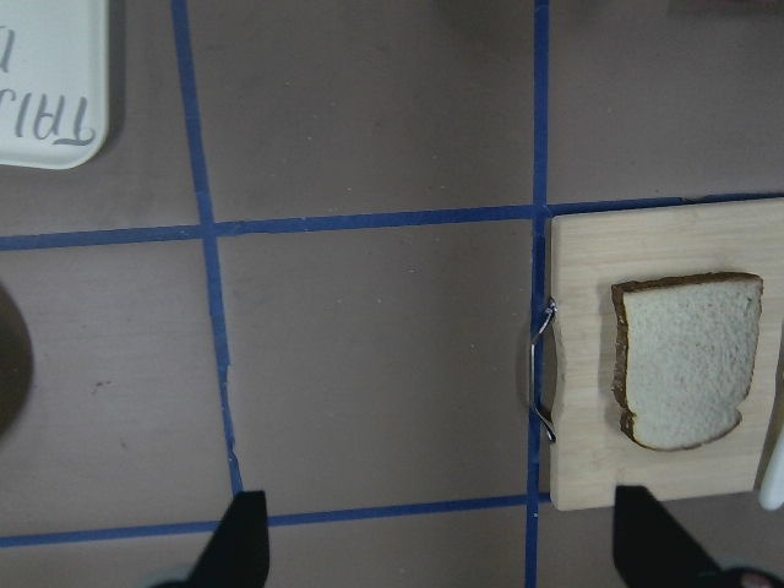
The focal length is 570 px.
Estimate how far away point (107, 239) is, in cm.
39.7
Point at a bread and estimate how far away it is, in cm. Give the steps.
Position in the image: (690, 327)
Opposite edges: (686, 276), (688, 448)
Apparent size = √((688 − 686)² + (448 − 276)²) = 172 px
Real size ≈ 13.4 cm
Depth = focal length × real size / apparent size = 570 × 13.4 / 172 = 44.4 cm
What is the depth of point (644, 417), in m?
0.426
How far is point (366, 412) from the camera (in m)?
0.442
